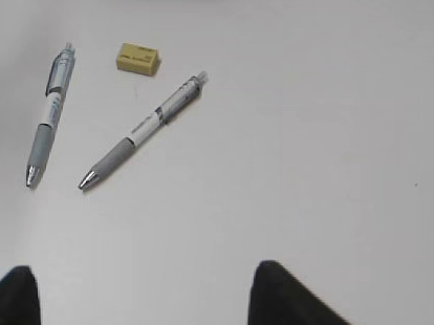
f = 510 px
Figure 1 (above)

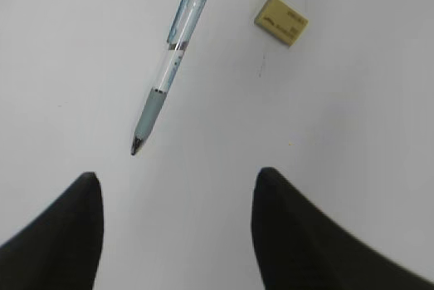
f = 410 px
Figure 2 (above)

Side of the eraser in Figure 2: right.
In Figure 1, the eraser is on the left.
